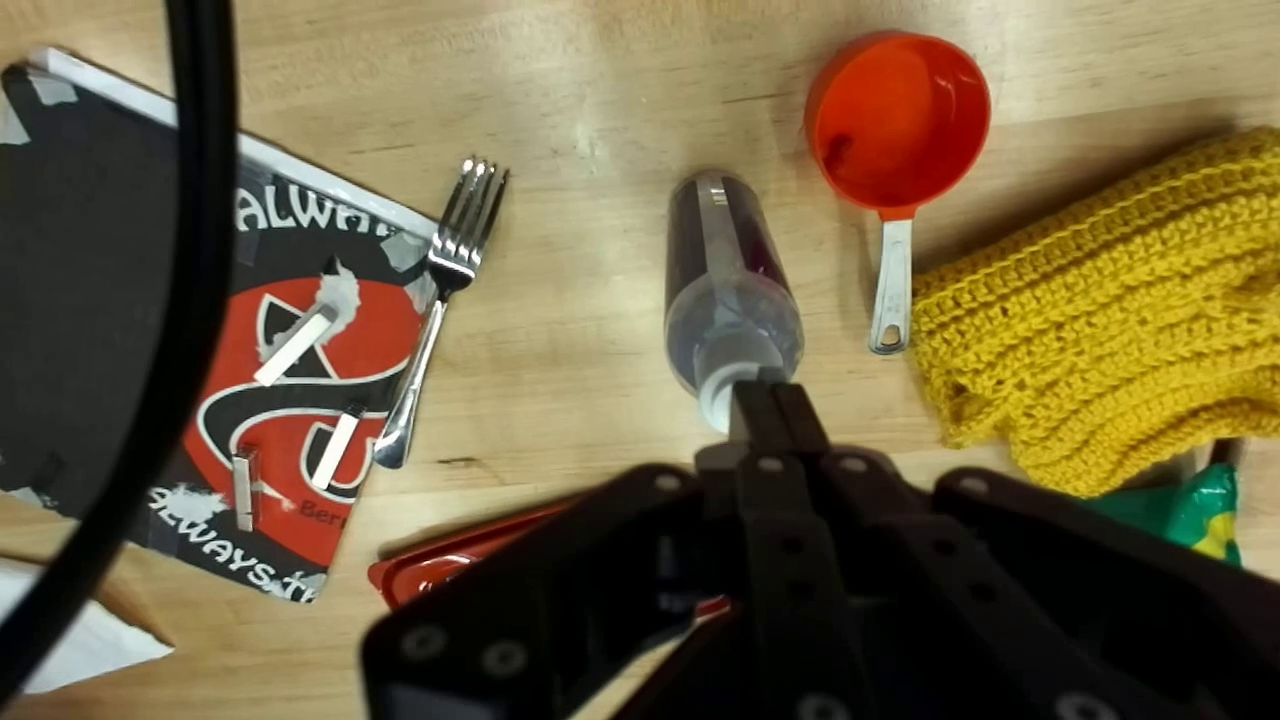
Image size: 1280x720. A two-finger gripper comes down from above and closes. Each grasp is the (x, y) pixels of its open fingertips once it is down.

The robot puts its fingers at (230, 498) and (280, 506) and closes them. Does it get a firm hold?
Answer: Yes

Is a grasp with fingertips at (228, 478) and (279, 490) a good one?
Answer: Yes

